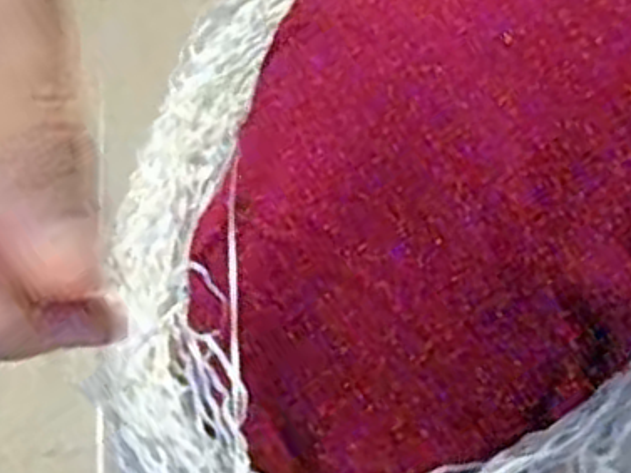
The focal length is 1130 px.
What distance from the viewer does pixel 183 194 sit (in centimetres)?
29.4

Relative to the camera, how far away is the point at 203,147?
30.1 cm

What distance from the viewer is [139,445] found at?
10.02 inches

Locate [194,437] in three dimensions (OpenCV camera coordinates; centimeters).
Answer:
(-2.6, 4.3, 24.2)

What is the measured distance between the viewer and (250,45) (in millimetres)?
304

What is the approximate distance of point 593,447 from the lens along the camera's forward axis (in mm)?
232

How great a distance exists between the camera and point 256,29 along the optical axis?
0.998 feet

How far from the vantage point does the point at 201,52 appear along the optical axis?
0.310 m

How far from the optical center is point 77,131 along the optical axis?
0.185 m

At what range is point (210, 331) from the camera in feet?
0.809
